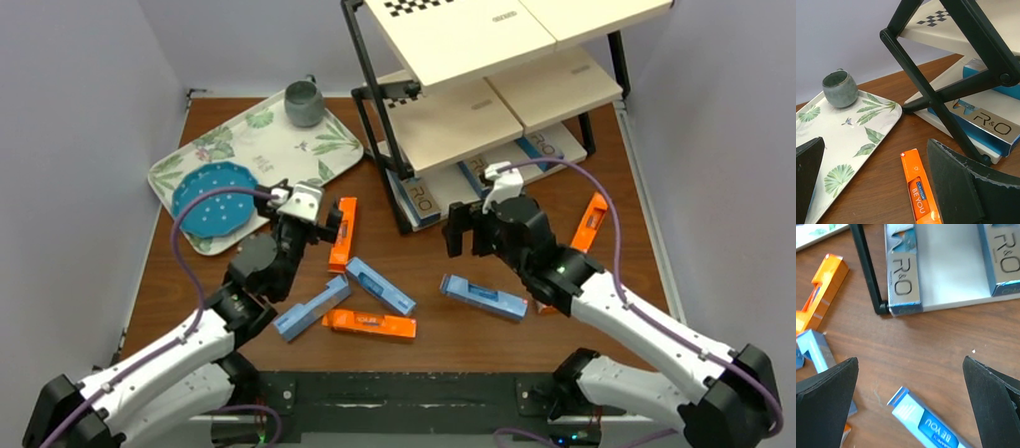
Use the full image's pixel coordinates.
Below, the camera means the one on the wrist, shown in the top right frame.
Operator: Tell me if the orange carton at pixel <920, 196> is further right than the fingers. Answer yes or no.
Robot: yes
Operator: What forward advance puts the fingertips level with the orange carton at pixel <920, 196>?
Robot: Close to 0.7 inches.
